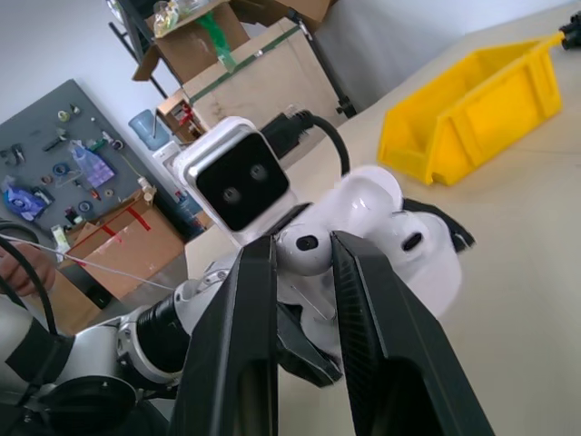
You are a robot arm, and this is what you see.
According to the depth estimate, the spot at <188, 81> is 1054 millimeters from the camera.
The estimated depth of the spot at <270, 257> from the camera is 82 millimeters.
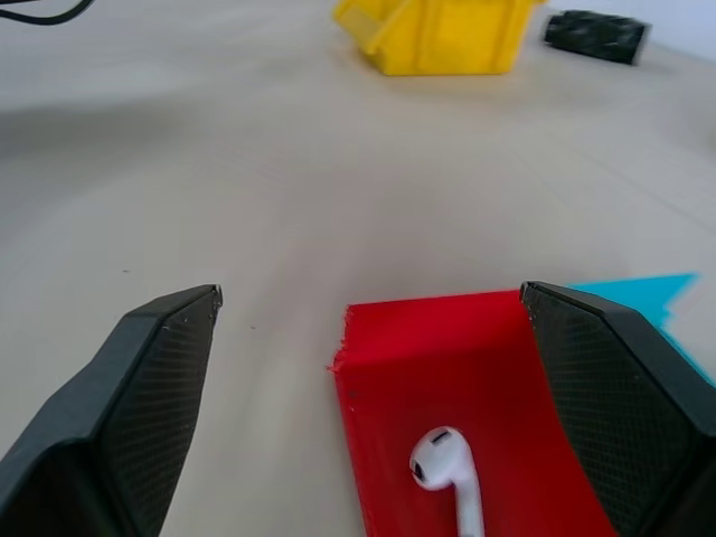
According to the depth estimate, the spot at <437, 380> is 169 millimeters from the camera.
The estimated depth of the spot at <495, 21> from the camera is 414 millimeters.
